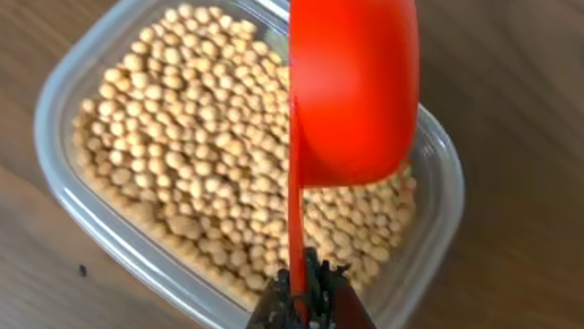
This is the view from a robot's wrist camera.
Question: In this picture, how far from the camera is pixel (567, 41)?
Answer: Somewhere near 34.6 centimetres.

Question: In this picture, how far from the camera is the red scoop at (348, 62)?
Answer: Somewhere near 10.0 centimetres.

Question: In this picture, how far from the camera is pixel (494, 75)?
Answer: Somewhere near 32.5 centimetres.

Question: In this picture, how far from the camera is pixel (325, 10)?
Answer: Somewhere near 10.3 centimetres.

Question: In this picture, how far from the camera is pixel (341, 173)?
Answer: Somewhere near 10.8 centimetres.

Question: In this picture, how far from the camera is pixel (11, 46)?
Answer: Somewhere near 25.6 centimetres.

